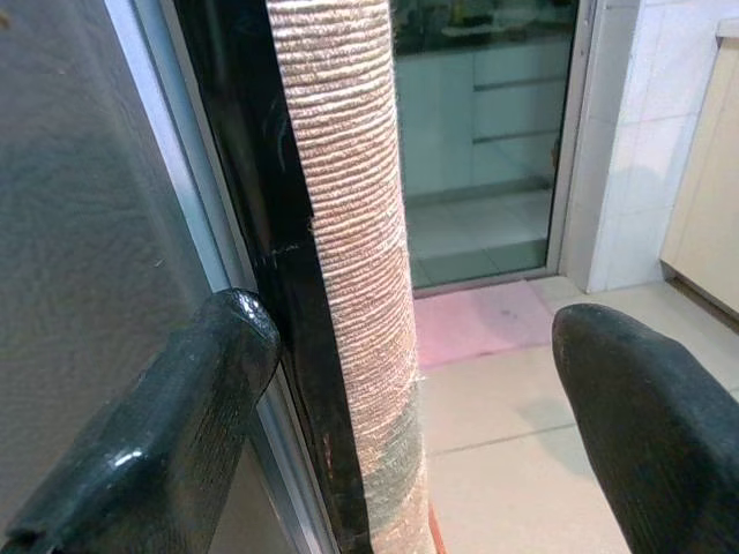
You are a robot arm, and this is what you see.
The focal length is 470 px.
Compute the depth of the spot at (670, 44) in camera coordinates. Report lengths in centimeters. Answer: 106.7
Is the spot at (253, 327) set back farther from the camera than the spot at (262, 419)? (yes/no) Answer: no
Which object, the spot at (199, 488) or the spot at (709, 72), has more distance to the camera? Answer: spot at (709, 72)
